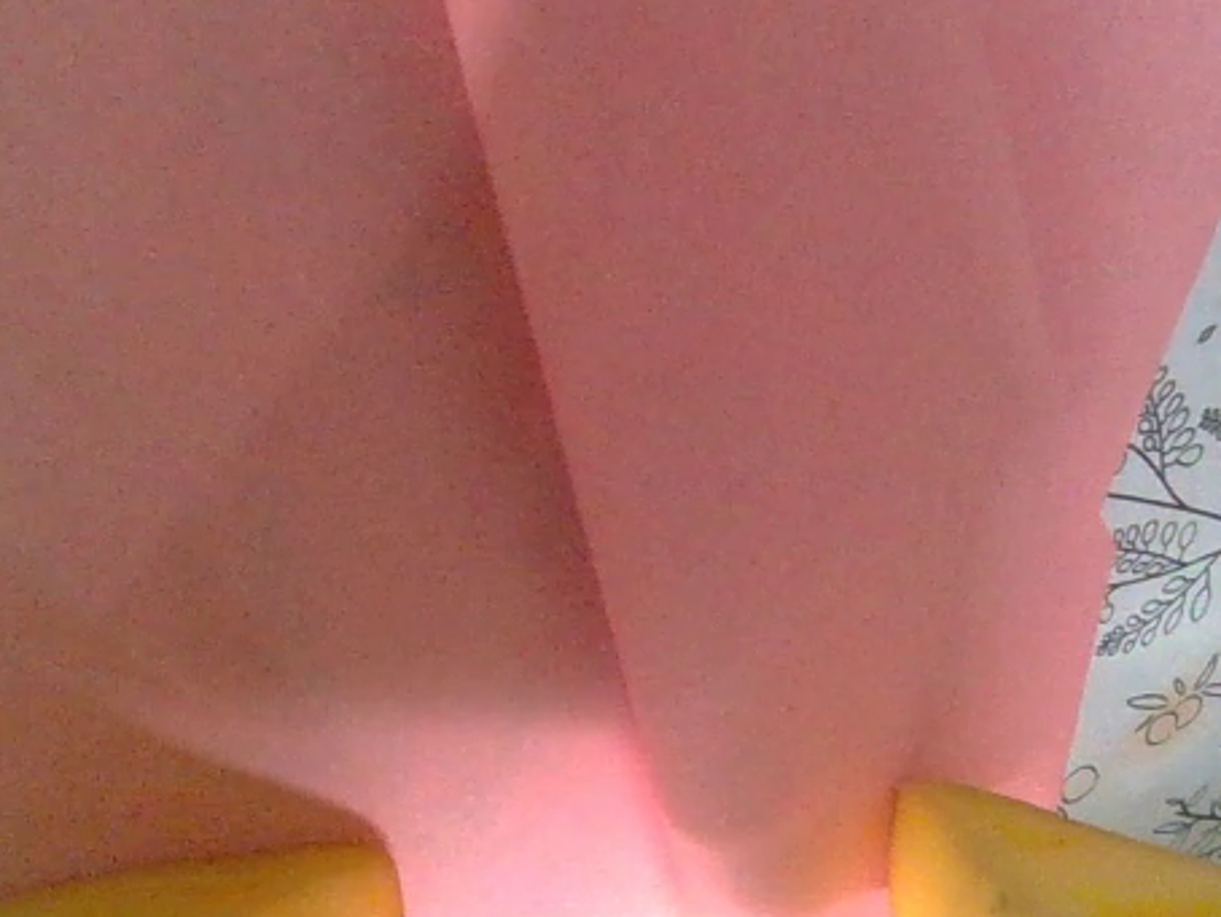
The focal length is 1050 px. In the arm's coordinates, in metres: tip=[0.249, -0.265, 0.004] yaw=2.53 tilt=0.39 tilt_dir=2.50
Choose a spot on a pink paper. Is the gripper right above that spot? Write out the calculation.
Pink paper: at (848, 133)
Going straight down, the gripper lands at: (607, 831)
Gap right in the image ~ 0.018 m
Gap up in the image ~ 0.059 m
Image right, in the arm's axes = (cos(yaw), sin(yaw)) = (cos(2.53), sin(2.53)) = (-0.819, 0.574)
Image up, in the arm's axes = (-sin(yaw), cos(yaw)) = (-0.574, -0.819)
Move = gap right * image right + gap up * image up = 0.018 * (-0.819, 0.574) + 0.059 * (-0.574, -0.819) = (-0.049, -0.038) m
Target = tip + move = (0.249, -0.265) + (-0.049, -0.038) = (0.200, -0.303) m
Distance to move = sqrt((-0.049)**2 + (-0.038)**2) = 0.062 m
Lined up (within 0.02 m)? 0.062 >= 0.02, so no
